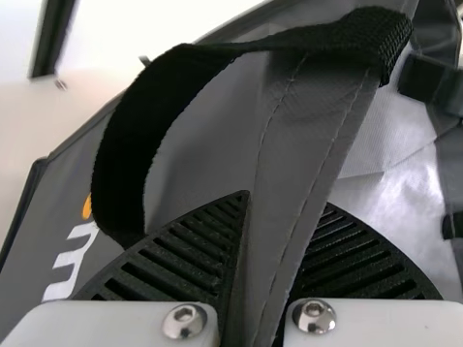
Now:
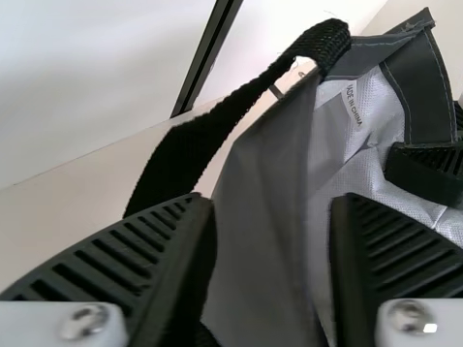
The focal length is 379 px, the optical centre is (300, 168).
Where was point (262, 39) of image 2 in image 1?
[125, 18]
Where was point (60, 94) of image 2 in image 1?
out of view
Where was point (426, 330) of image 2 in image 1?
on the gripper
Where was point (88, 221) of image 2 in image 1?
out of view
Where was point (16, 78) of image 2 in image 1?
out of view
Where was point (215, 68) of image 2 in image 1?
[74, 38]
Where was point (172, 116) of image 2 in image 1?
[33, 82]
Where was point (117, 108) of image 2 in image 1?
out of view
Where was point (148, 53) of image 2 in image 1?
out of view
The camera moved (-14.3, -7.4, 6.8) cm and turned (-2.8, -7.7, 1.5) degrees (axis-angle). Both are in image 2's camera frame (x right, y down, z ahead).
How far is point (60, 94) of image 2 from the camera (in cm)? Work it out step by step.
Same point in image 1: out of view, so can't triangulate
Depth by eye ≈ 34.2 cm
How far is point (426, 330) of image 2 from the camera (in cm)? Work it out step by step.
Same point in image 1: it moves with the camera, so can't triangulate
Depth by eye ≈ 6.6 cm
